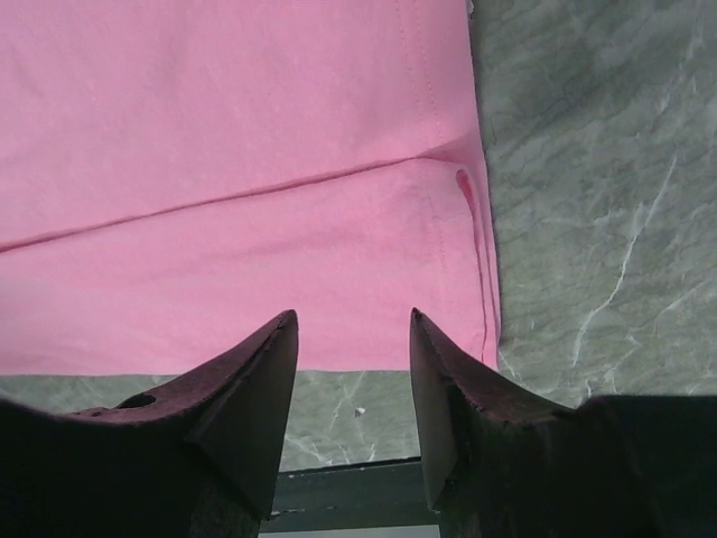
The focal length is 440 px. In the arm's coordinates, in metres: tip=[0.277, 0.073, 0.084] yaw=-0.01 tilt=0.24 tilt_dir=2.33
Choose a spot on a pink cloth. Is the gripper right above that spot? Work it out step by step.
Pink cloth: pixel (220, 165)
Going straight down, the gripper lands at: (384, 207)
Gap right in the image: about -0.078 m
Gap up in the image: about 0.015 m
Image right, in the arm's axes = (cos(yaw), sin(yaw)) = (cos(-0.01), sin(-0.01)) = (1.000, -0.010)
Image up, in the arm's axes = (-sin(yaw), cos(yaw)) = (0.010, 1.000)
Move = gap right * image right + gap up * image up = -0.078 * (1.000, -0.010) + 0.015 * (0.010, 1.000) = (-0.078, 0.016) m
Target = tip + move = (0.277, 0.073) + (-0.078, 0.016) = (0.199, 0.089) m
Distance to move = sqrt((-0.078)^2 + 0.016^2) = 0.080 m
Lined up (within 0.02 m)? 0.080 >= 0.02, so no
